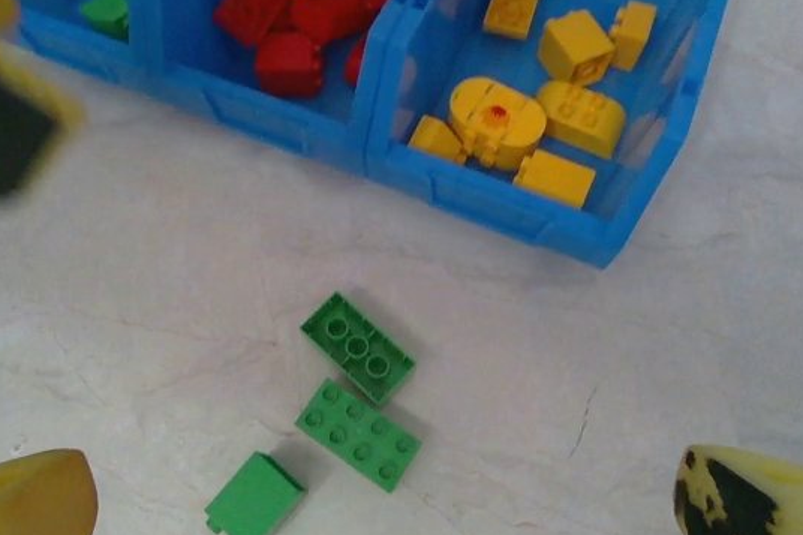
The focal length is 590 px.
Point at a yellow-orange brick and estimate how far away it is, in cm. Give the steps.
Position in the image: (576, 45)
Opposite edges: (552, 19), (596, 80)
Span in the image = √((596 − 552)² + (80 − 19)²) = 75 px
True span ≈ 5.2 cm
Distance from the camera = focal length × true span ÷ span in the image = 590 × 5.2 ÷ 75 = 40.9 cm
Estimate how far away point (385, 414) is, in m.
0.340
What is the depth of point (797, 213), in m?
0.376
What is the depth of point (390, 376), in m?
0.331
